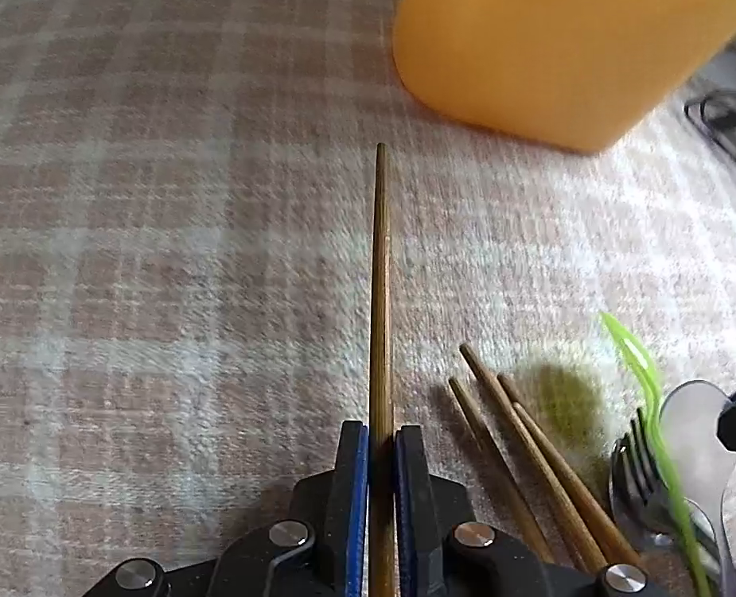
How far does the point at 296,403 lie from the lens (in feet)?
0.454

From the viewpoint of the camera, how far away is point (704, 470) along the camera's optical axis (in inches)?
5.19

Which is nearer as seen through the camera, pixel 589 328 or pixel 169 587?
pixel 169 587

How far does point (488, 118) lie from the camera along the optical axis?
0.195m

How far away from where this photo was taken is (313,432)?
0.136 meters

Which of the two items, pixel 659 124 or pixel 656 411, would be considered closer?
pixel 656 411

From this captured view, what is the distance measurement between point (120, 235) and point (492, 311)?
0.419 ft

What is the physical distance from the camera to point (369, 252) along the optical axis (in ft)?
0.538

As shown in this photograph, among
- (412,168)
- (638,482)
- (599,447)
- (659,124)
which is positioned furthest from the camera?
(659,124)

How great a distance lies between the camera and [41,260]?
135 millimetres

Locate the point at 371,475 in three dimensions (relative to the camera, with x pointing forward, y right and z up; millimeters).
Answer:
(108, 1, -41)

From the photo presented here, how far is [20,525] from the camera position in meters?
0.103

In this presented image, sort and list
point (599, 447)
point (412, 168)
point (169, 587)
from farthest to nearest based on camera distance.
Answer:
point (412, 168), point (599, 447), point (169, 587)

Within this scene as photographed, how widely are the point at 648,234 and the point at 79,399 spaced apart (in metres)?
0.239

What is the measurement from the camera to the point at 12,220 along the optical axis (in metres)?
0.137

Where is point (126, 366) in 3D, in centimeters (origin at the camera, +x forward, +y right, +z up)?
(13.0, -7.1, -1.9)

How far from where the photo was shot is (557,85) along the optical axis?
0.562 ft

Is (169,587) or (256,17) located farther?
(256,17)

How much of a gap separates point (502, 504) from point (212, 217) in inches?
5.16

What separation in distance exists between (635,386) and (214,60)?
218mm

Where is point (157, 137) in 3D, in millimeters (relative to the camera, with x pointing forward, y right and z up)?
(163, -78, 60)

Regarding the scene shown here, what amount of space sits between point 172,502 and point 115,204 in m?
0.098

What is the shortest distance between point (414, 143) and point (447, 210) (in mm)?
33
